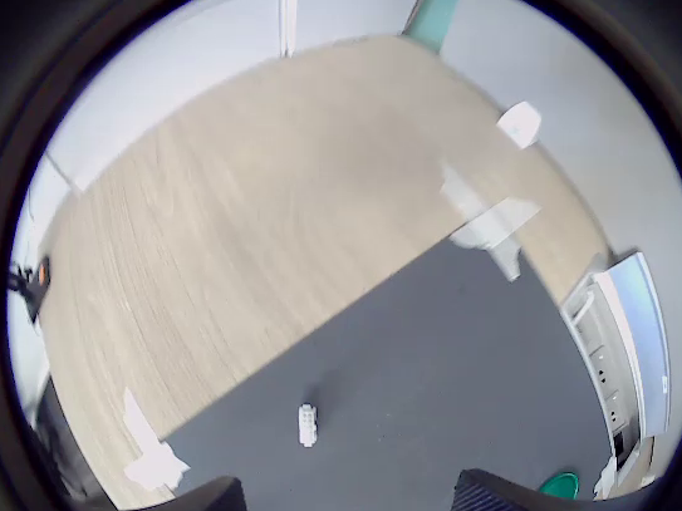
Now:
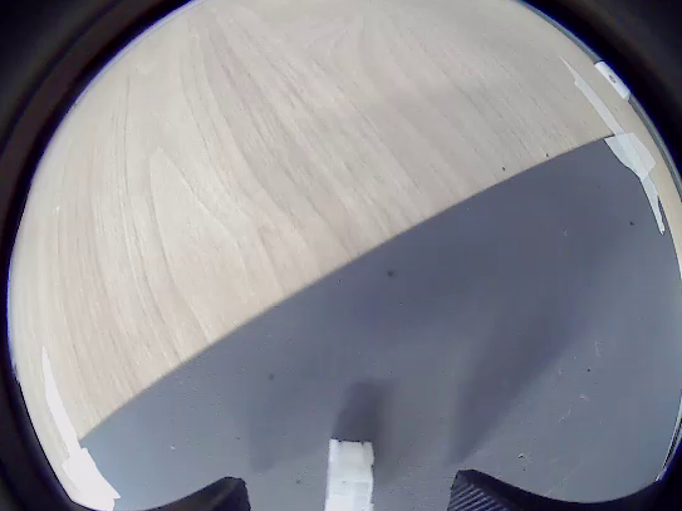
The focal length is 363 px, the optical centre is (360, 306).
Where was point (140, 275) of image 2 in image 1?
[212, 348]
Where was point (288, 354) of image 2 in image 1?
[281, 375]
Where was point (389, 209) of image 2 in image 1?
[313, 317]
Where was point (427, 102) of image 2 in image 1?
[328, 258]
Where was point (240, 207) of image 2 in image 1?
[255, 320]
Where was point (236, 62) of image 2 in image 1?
[233, 230]
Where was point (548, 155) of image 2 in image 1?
[393, 269]
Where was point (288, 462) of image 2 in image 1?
[284, 419]
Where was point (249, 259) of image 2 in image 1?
[262, 341]
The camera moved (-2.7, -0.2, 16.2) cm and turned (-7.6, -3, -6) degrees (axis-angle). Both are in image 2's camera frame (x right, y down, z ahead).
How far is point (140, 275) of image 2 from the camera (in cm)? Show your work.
In image 1: (212, 348)
Lens distortion: too large to triangulate
Depth ≈ 9.4 cm
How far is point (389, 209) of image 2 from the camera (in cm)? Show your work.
In image 1: (313, 317)
Lens distortion: small
Without the rotation = (313, 317) rotated by (7.6, 3, 6) degrees = (334, 265)
Disparity in y = 265 - 209 = 56 px
Pixels from centre = 265 - 306 = -41 px
Depth = (focal length * move down - pixels from centre * move ahead) / disparity = (363 * (-0.2) - (-41) * 16.2) / 56 = (-72.6 - (-664.2)) / 56 = 591.6 / 56 = 10.6 cm
